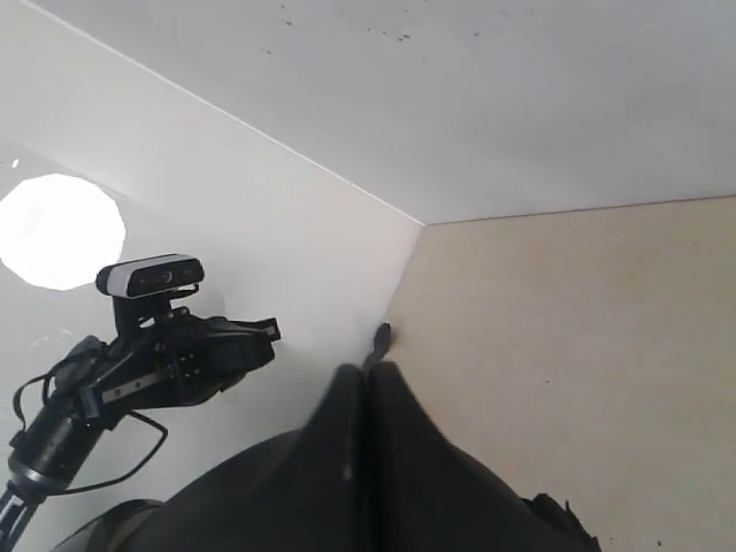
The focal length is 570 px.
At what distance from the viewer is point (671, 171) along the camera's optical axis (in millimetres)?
548

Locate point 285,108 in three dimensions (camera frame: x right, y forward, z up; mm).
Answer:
(-122, 861, 219)

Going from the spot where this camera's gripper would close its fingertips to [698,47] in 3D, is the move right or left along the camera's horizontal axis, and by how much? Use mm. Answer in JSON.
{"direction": "right", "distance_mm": 224}

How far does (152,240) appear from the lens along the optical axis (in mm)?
952

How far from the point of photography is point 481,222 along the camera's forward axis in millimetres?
962

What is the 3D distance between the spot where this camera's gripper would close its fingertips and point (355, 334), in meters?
0.999

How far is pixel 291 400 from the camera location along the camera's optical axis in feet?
3.456

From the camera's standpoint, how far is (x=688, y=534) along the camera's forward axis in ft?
1.396

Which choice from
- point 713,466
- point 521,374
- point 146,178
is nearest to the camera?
point 713,466

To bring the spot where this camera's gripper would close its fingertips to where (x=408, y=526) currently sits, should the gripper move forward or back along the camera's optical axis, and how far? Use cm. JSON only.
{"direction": "back", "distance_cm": 5.7}

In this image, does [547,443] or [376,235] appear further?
[376,235]

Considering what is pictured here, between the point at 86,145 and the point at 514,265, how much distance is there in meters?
0.690

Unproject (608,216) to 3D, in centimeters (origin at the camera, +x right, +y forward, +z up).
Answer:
(28.9, 68.0, 4.3)

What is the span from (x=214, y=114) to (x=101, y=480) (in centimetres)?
63.4

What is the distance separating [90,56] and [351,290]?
59.7 centimetres

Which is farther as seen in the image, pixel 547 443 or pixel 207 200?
pixel 207 200

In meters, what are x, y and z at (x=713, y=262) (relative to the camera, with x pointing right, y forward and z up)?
(0.316, 0.521, -0.009)

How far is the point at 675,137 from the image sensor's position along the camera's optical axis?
493mm

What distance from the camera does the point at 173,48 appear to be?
83.2 cm

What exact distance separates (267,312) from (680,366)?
27.74 inches

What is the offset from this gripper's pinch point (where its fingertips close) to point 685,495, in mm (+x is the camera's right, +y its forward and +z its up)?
(248, 322, -155)

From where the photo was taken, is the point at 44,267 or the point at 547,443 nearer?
the point at 547,443

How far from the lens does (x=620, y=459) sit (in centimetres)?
51.0

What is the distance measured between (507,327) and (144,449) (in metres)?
0.629

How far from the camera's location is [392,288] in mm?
1141

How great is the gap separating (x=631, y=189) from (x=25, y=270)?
2.790 feet

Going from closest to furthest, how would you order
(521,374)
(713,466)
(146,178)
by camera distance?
(713,466), (521,374), (146,178)
